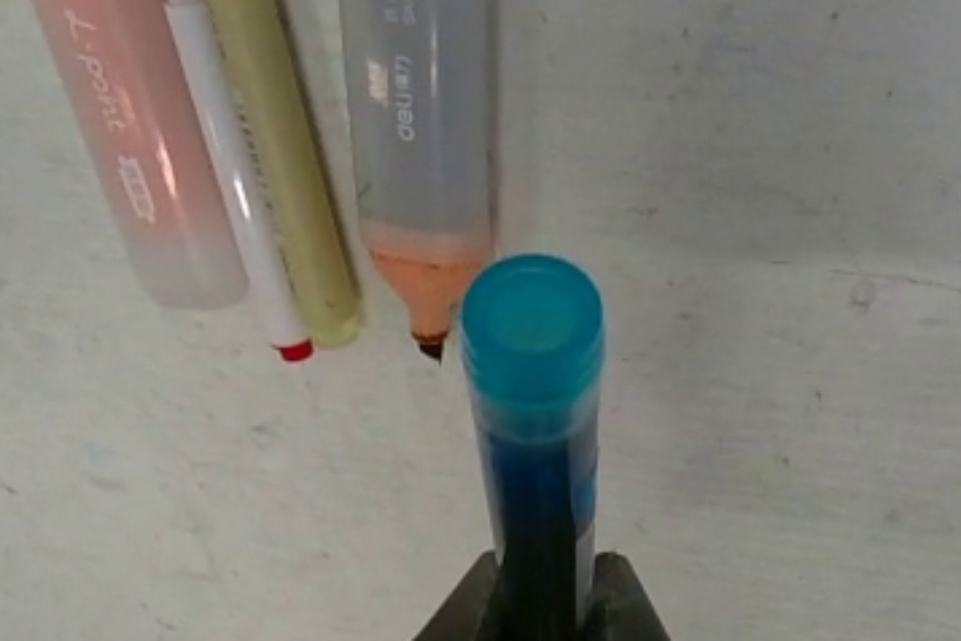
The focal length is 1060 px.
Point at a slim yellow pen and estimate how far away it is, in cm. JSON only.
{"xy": [254, 68], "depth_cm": 17.7}
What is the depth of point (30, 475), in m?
0.282
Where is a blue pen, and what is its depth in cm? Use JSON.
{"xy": [534, 405], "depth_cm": 8.4}
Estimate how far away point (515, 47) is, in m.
0.172
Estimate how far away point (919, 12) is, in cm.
15.2
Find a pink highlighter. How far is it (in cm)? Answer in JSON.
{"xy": [103, 55], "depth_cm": 17.8}
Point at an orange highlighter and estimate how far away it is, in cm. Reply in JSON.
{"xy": [410, 41], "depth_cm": 16.2}
